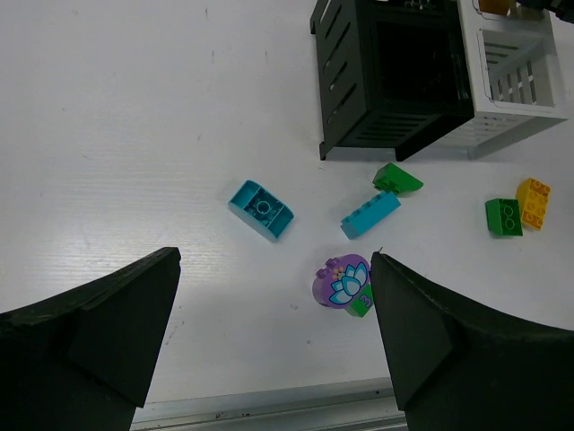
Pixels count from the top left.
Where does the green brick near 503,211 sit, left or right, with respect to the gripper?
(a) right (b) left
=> a
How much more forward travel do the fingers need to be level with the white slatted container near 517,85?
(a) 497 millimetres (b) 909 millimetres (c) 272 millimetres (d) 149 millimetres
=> c
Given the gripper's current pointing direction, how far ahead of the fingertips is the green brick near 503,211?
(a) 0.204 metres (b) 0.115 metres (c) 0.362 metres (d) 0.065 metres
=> a
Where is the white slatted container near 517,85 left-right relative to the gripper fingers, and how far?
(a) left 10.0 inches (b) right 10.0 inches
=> b
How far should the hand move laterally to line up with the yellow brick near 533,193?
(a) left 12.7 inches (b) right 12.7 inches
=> b
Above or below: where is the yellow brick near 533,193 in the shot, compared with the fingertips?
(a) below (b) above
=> b
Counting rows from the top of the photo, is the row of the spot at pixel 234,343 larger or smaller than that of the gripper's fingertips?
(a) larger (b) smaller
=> a
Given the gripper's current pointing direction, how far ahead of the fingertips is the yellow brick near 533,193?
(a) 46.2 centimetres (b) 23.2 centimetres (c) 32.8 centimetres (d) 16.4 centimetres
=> b
